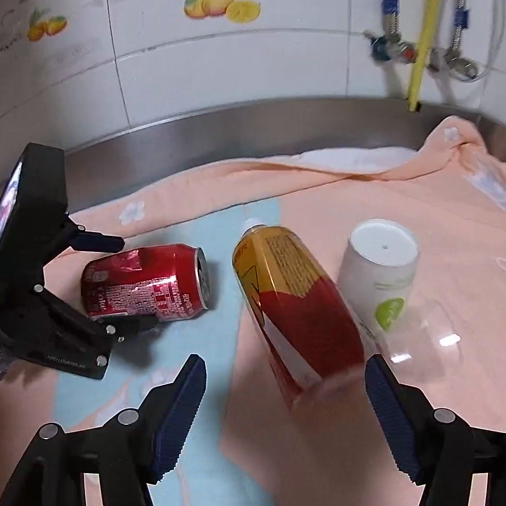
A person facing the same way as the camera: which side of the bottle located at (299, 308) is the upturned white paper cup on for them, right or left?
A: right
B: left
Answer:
A
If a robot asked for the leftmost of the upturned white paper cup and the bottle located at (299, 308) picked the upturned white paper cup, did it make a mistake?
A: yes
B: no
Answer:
A
